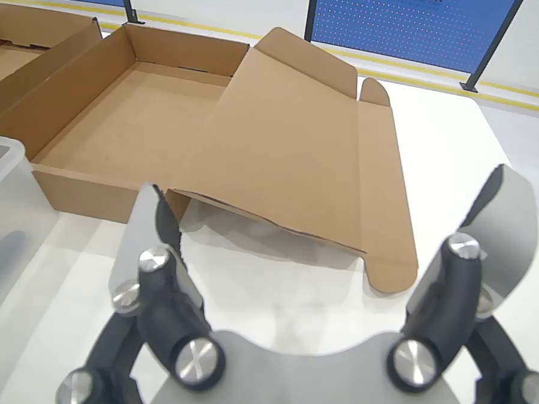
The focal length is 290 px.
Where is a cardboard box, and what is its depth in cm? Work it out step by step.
Position in the image: (265, 131)
Endpoints: (37, 86), (402, 178)
Size in the image = √((402 − 37)² + (178 − 86)²) = 376 px
Real size ≈ 48.3 cm
Distance from the camera = focal length × real size ÷ size in the image = 290 × 48.3 ÷ 376 = 37.3 cm
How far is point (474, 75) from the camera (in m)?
2.430
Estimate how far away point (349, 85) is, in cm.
50.9
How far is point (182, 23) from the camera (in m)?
2.364
